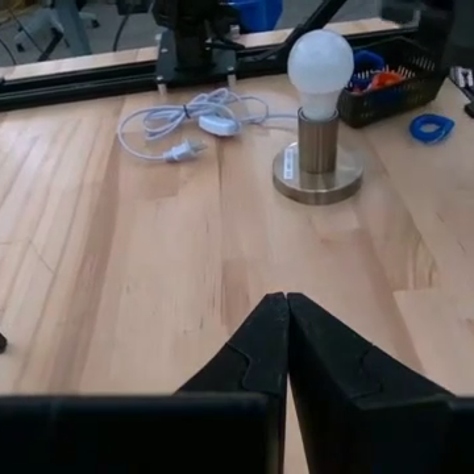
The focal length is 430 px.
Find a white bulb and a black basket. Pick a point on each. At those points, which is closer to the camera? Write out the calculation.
White bulb: at (321, 52), depth ≈ 37.0 cm
Black basket: at (371, 105), depth ≈ 51.6 cm
Comparison: 37.0 < 51.6
Closer: white bulb
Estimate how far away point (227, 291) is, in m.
0.372
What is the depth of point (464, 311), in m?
0.334
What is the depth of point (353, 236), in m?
0.404
